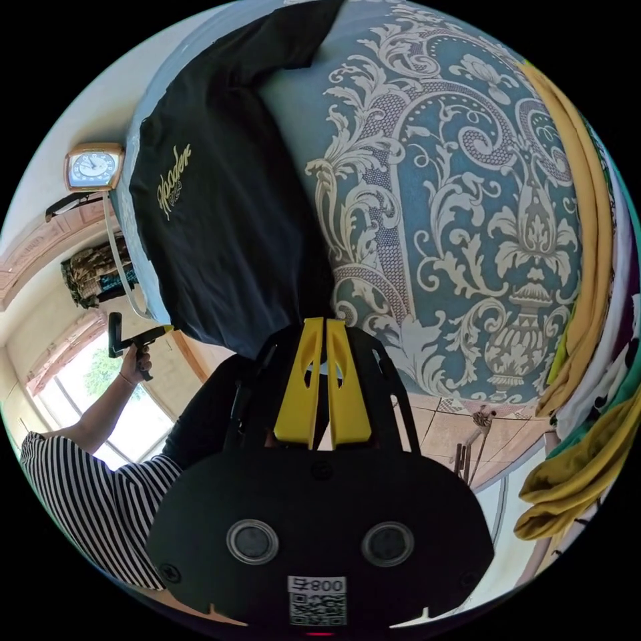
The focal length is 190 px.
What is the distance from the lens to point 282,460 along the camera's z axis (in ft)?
0.151

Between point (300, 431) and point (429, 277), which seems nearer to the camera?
point (300, 431)

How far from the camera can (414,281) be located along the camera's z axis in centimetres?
14.8

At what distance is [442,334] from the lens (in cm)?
15.5

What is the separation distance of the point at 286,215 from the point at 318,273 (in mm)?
67

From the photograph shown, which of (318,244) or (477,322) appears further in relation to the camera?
(318,244)

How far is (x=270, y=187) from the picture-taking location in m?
0.149

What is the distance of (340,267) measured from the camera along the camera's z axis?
18.1 cm

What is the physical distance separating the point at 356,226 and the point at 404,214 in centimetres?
4.4

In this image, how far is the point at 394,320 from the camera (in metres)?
0.176

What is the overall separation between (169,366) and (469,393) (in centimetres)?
426.5

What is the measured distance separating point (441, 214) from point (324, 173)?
0.351 feet

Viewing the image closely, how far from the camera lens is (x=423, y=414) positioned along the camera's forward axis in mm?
1037

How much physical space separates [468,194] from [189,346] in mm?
4123

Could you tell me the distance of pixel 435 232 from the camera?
0.120m

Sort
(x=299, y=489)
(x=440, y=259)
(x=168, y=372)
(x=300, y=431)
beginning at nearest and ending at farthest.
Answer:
(x=299, y=489) → (x=300, y=431) → (x=440, y=259) → (x=168, y=372)

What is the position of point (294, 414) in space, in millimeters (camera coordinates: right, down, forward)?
(-10, 33, 65)

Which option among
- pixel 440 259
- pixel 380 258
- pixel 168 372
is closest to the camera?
pixel 440 259

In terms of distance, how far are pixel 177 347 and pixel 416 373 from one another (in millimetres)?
4150

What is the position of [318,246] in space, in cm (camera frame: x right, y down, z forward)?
(-0.4, -8.0, 17.6)

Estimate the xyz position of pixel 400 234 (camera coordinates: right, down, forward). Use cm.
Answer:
(6.4, -7.6, 13.5)

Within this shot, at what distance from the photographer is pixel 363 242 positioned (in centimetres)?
15.6

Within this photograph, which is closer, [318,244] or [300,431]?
[300,431]
